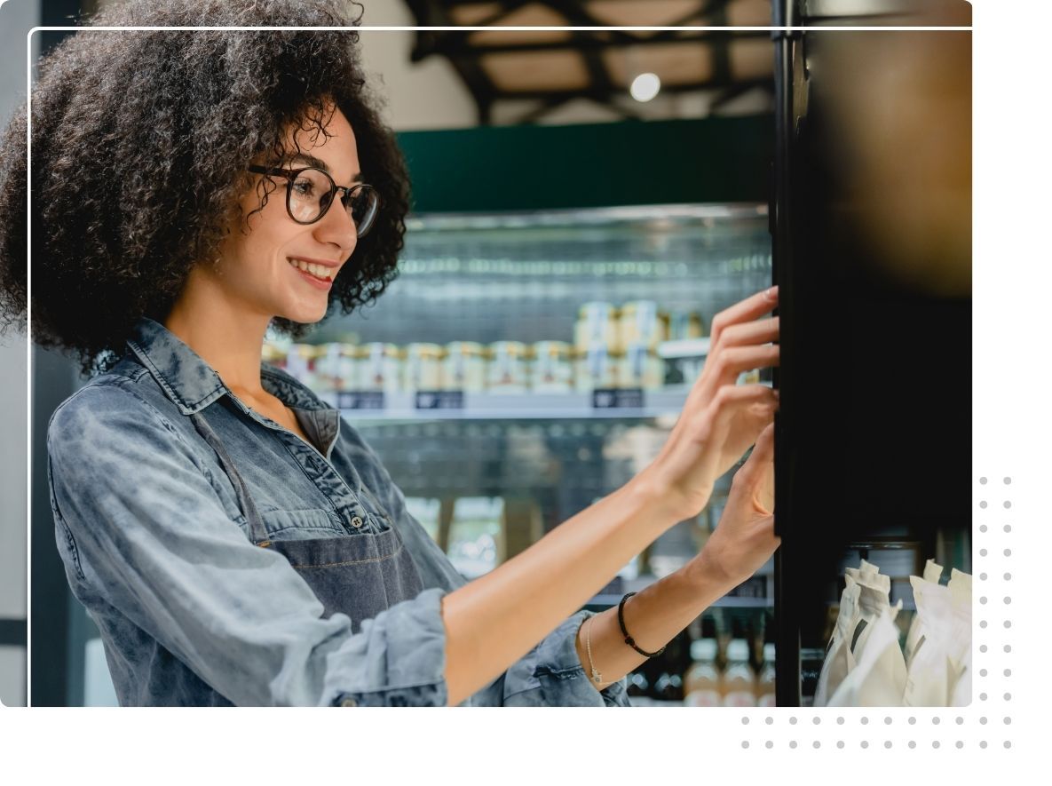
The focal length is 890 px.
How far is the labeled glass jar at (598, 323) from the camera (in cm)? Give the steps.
Edges: (595, 301), (595, 350)
Actual size ≈ 12.9 cm
Size in pixels = 350 - 301 = 49 px
Depth = focal length * actual size / size in pixels = 890 * 12.9 / 49 = 234.3 cm
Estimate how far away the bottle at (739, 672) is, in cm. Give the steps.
Edges: (739, 638), (739, 706)
Actual size ≈ 17.6 cm
Size in pixels = 706 - 638 = 68 px
Depth = focal length * actual size / size in pixels = 890 * 17.6 / 68 = 230.4 cm
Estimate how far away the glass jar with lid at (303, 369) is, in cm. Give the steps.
Edges: (309, 344), (309, 388)
Actual size ≈ 11.5 cm
Size in pixels = 388 - 344 = 44 px
Depth = focal length * actual size / size in pixels = 890 * 11.5 / 44 = 232.6 cm
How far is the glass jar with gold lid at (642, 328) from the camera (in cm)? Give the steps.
Edges: (642, 300), (642, 349)
Actual size ≈ 12.8 cm
Size in pixels = 349 - 300 = 49 px
Depth = focal length * actual size / size in pixels = 890 * 12.8 / 49 = 232.5 cm
